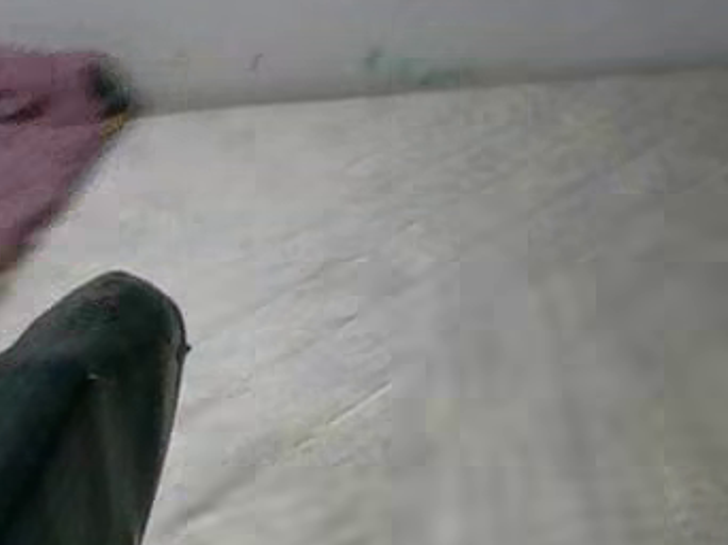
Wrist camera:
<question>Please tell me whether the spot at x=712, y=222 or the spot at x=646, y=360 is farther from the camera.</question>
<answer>spot at x=712, y=222</answer>
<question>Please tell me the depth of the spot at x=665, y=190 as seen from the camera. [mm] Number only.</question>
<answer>1001</answer>
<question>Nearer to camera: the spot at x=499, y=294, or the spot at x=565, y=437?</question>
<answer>spot at x=565, y=437</answer>
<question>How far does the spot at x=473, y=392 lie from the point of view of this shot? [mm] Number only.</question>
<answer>733</answer>
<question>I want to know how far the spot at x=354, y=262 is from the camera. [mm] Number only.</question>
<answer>931</answer>
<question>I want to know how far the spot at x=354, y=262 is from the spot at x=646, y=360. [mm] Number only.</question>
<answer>327</answer>
